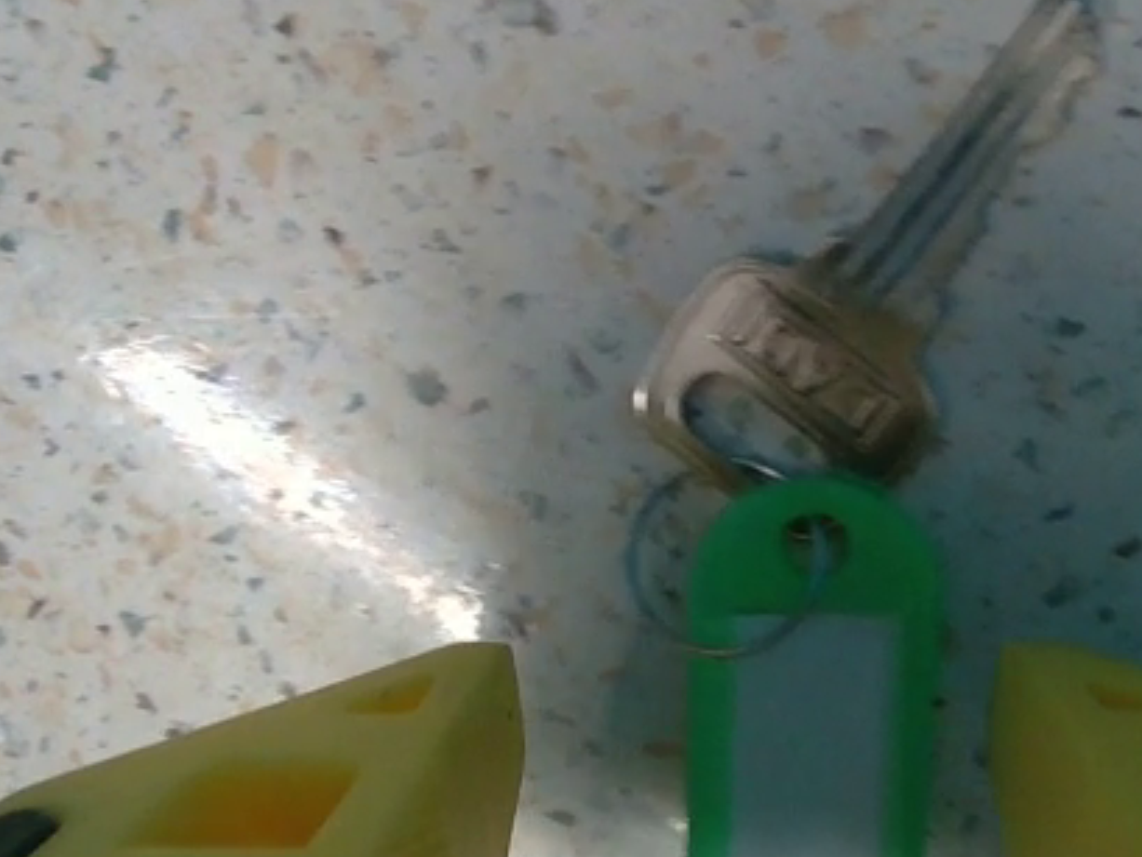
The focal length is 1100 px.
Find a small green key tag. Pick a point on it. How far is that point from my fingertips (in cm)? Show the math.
Where the fingertips would meet: pixel (751, 696), depth ≈ 9.3 cm
Small green key tag: pixel (808, 732), depth ≈ 9.8 cm
Forward = object depth − fingertip depth = 9.8 − 9.3 = 0.5 cm
Right of the fingertips ≈ 0.5 cm
Down from the fingertips ≈ 0.5 cm
Distance = √(forward² + right² + down²) = √(0.5² + 0.5² + 0.5²) = 0.9 cm
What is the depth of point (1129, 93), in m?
0.093
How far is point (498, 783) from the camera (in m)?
0.088
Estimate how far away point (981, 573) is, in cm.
9.8
